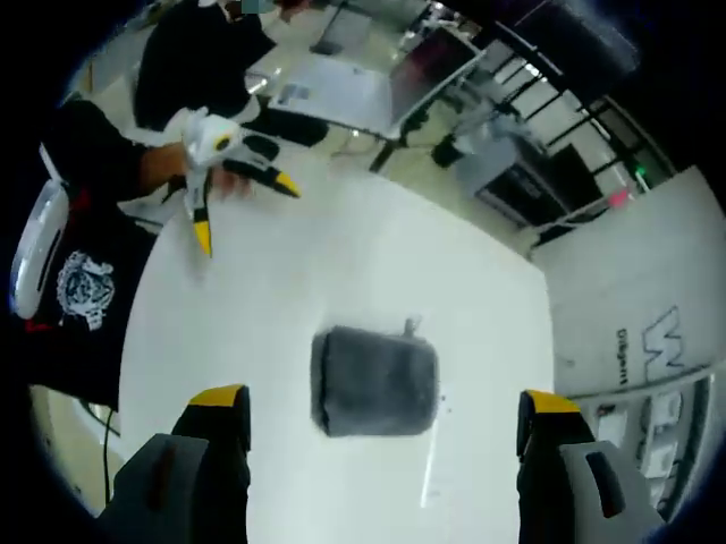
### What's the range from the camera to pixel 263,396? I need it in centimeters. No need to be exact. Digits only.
30

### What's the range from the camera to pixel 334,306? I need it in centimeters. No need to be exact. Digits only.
40

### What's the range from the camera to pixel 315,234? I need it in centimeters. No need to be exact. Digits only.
42

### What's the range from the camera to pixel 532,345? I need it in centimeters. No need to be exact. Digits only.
66

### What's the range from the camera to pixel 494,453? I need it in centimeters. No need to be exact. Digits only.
46

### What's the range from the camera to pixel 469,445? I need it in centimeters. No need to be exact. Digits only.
43

